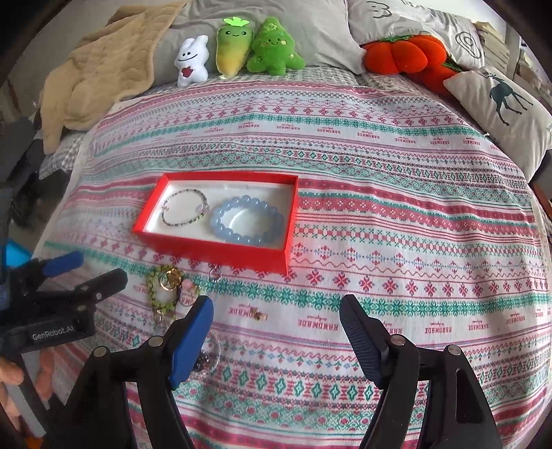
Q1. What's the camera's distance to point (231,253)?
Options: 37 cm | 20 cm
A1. 20 cm

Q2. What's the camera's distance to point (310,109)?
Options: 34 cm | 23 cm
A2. 34 cm

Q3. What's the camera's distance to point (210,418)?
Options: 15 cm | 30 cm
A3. 15 cm

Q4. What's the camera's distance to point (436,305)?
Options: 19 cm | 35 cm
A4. 19 cm

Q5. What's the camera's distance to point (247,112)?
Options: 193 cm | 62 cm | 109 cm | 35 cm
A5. 35 cm

